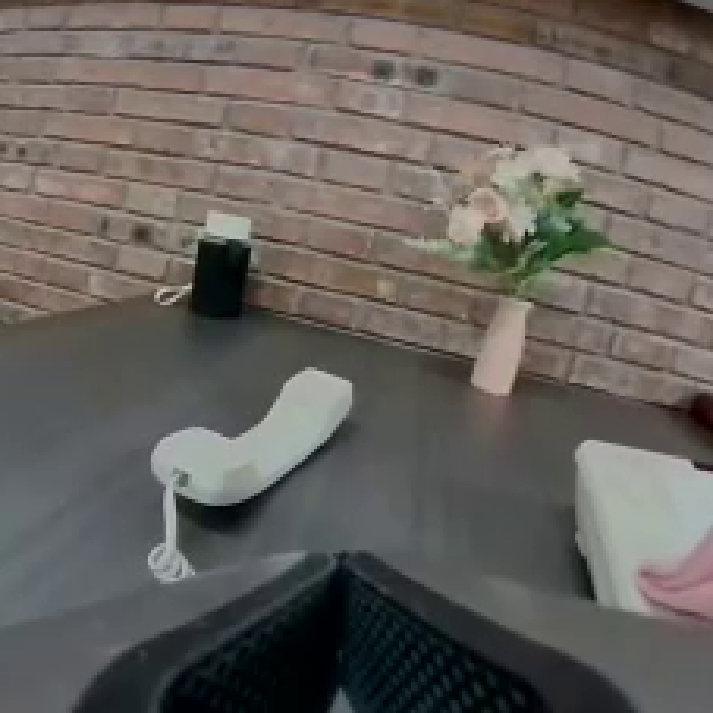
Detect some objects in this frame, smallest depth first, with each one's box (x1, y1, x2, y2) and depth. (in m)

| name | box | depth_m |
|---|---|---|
| white telephone handset | [148, 367, 355, 581] | 0.235 |
| flower bouquet | [415, 144, 609, 396] | 0.517 |
| pink flower vase | [471, 298, 531, 396] | 0.617 |

